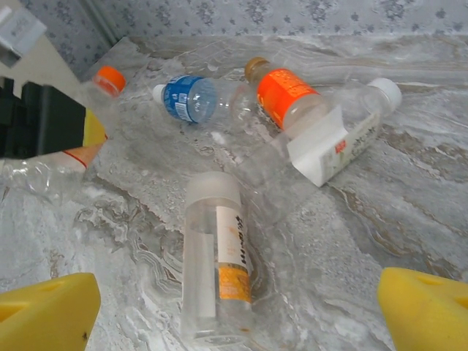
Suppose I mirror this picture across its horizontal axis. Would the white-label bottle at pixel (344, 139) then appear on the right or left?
Right
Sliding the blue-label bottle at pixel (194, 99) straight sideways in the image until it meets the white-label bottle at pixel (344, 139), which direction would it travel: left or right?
Right
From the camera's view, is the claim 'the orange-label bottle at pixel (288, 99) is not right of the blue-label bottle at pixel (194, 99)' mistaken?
Yes
